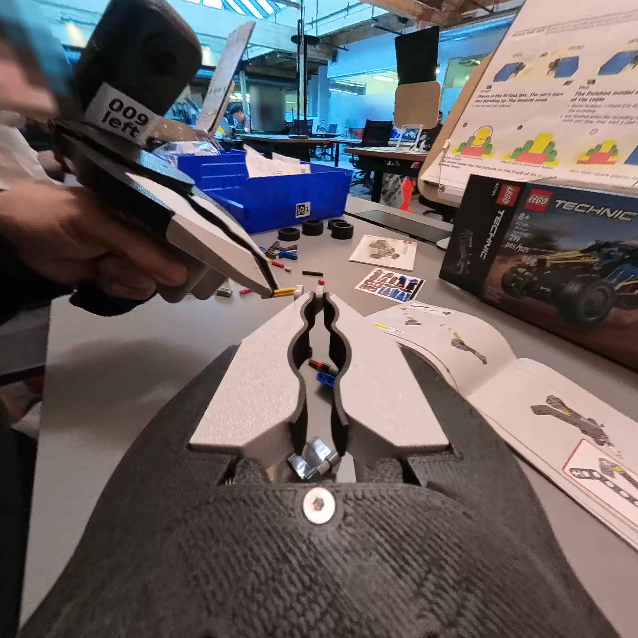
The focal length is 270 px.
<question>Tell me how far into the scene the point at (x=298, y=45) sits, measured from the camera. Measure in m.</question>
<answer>3.056 m.</answer>
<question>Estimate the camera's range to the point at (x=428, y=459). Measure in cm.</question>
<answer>6.1 cm.</answer>
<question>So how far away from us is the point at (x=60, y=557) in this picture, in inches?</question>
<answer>5.2 in.</answer>
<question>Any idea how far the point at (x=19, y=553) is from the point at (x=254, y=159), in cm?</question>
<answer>74.2 cm.</answer>
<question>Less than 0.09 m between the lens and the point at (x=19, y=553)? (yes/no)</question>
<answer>No.</answer>
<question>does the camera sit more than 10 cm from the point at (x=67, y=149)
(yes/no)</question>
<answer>Yes.</answer>
